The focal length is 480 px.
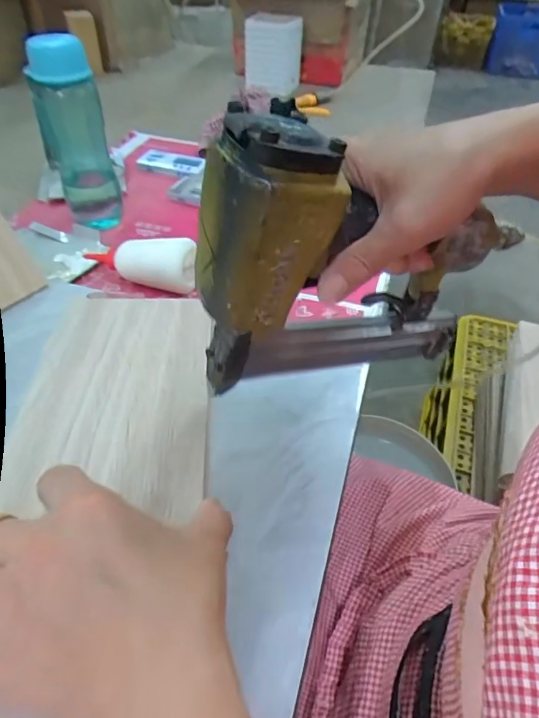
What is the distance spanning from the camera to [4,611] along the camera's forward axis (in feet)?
0.631

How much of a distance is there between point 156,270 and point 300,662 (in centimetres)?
43.4

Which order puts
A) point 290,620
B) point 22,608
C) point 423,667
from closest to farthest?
point 22,608, point 423,667, point 290,620

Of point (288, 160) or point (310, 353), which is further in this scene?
point (310, 353)

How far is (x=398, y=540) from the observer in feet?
1.425

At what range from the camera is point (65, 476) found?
244mm

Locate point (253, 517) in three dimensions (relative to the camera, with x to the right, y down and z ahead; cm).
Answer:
(-1.2, 12.0, 36.0)

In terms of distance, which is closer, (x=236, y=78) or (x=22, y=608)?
(x=22, y=608)

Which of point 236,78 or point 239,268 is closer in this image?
point 239,268

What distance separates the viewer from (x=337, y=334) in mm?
334

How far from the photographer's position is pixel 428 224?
0.827ft

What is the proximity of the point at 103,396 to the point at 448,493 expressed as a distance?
348 mm

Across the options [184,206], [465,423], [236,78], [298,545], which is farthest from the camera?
[236,78]

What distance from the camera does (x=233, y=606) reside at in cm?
32.5

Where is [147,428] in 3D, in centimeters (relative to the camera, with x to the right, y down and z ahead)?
(-8.1, 4.6, 31.6)

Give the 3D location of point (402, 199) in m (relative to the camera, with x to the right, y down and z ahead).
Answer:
(0.069, -0.083, 0.250)

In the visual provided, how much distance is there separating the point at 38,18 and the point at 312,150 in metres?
1.388

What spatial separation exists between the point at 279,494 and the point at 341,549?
5.04 inches

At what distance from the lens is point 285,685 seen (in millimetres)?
304

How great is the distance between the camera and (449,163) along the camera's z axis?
0.803ft

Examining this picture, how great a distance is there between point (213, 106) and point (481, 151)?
4.182 ft

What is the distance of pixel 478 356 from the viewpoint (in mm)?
1080

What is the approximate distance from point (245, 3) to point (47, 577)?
1338 millimetres
